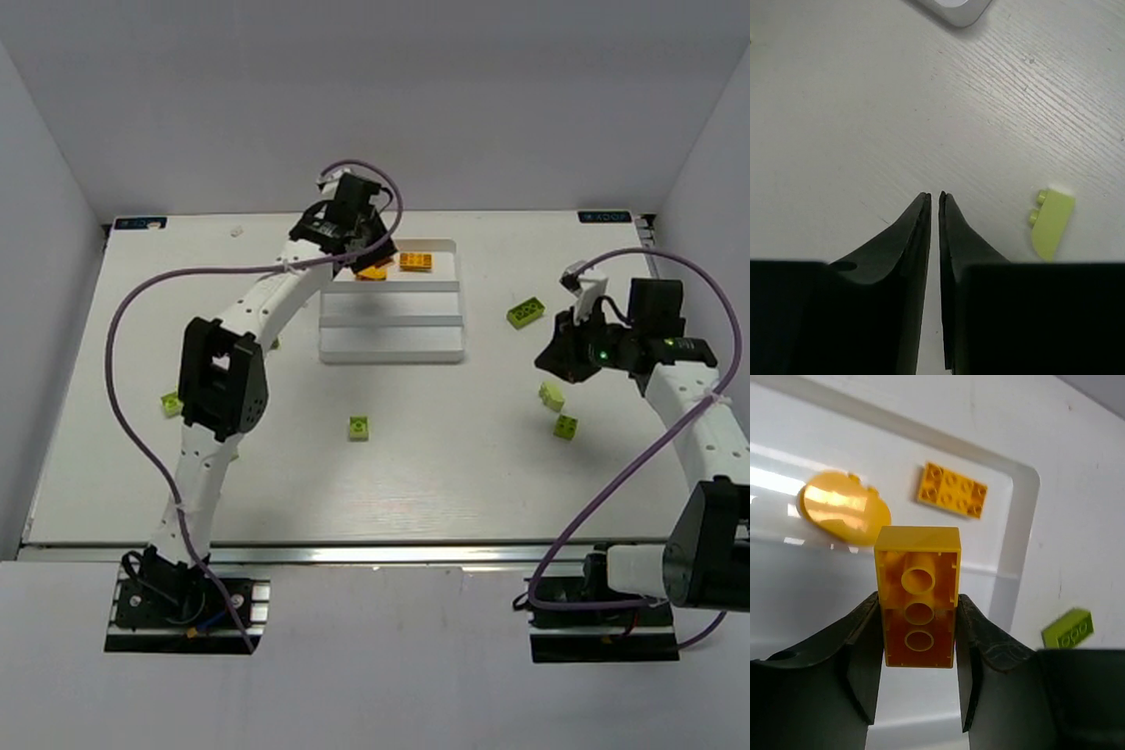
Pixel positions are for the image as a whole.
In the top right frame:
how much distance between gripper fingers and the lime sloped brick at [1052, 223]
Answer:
I'd put it at 12.2 centimetres.
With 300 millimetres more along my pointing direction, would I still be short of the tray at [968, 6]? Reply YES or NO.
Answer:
NO
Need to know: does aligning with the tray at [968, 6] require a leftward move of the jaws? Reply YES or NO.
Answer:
NO
